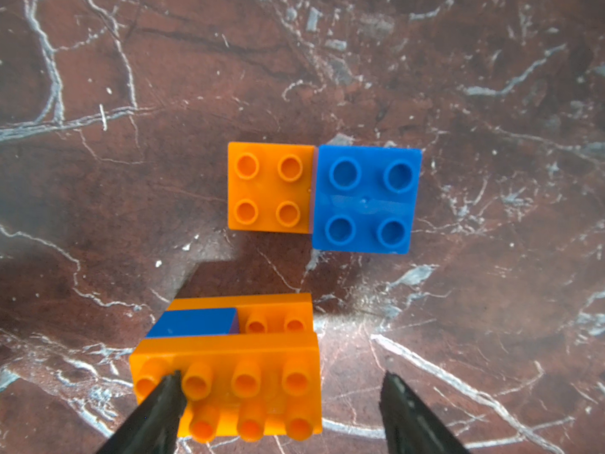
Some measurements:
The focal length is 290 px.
Question: Which way in the image should the blue brick at pixel (x=367, y=180) be dragged so it ends up nearer the orange square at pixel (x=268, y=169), right or left?
Answer: left

Question: Mirror the photo across its vertical centre line. From the orange square, which way is the blue brick at pixel (x=367, y=180) now, left or right?
Answer: left

